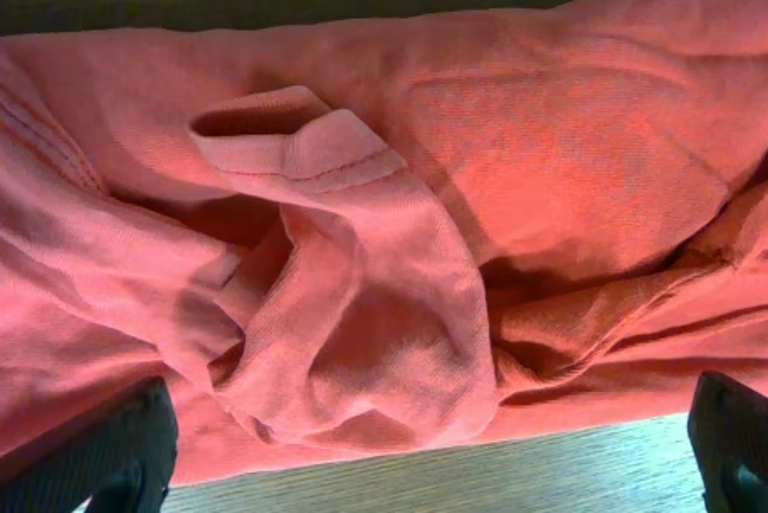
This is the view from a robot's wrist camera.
How much left-right adjustment before the fingers are lined up with the cloth at 429,227? Answer: left 0.1 cm
In this picture, how far from the camera is the cloth at 429,227? Answer: 13.7 cm
